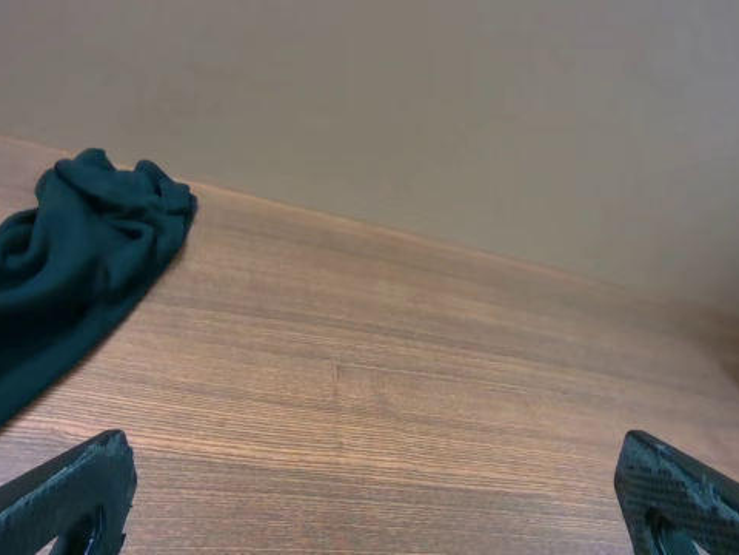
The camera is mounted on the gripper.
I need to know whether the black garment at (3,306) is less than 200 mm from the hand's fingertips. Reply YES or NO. NO
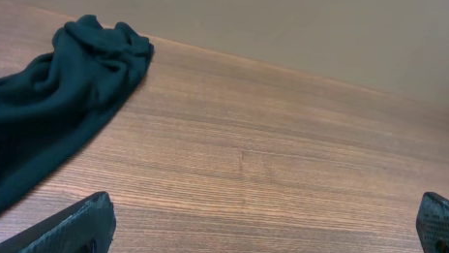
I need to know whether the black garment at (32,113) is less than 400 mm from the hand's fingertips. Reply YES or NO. YES
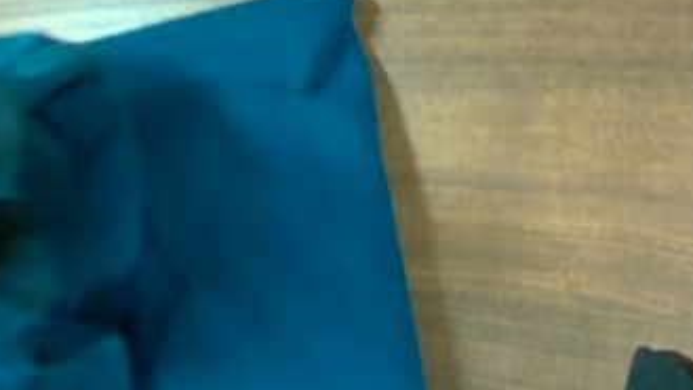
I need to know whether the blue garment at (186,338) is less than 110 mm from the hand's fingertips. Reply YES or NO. NO
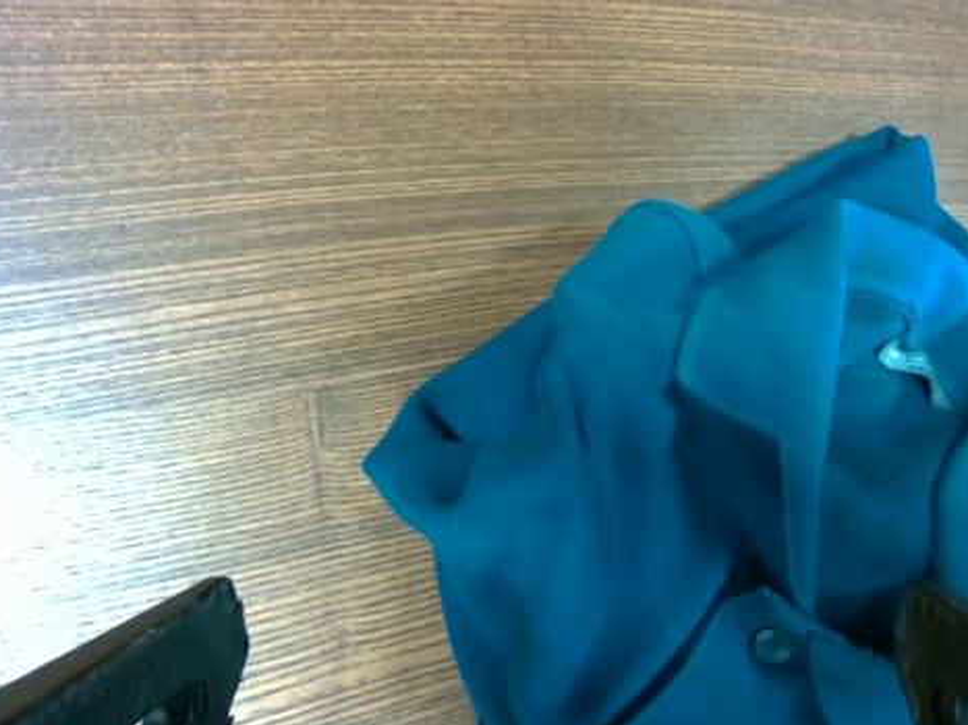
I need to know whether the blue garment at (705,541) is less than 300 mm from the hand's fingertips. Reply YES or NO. YES
